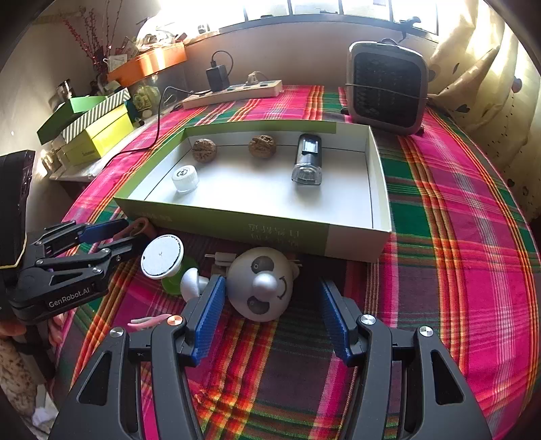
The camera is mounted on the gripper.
In photo terms, if a rope tied to the cloth at (436, 268) is pulled rightwards, does the cloth at (436, 268) move away from the centre or toward the centre? Answer: away from the centre
Advising a photographer using on-camera flash on two matching objects: which risks being underexposed, the walnut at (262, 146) or the round white panda toy? Answer: the walnut
Turned upside down by a half turn, would the image show the cloth at (436, 268) in its right half? Answer: no
If a second camera were placed far out along the first camera's view direction, facing back at it, which object would it see as closer, the walnut or the round white panda toy? Answer: the walnut
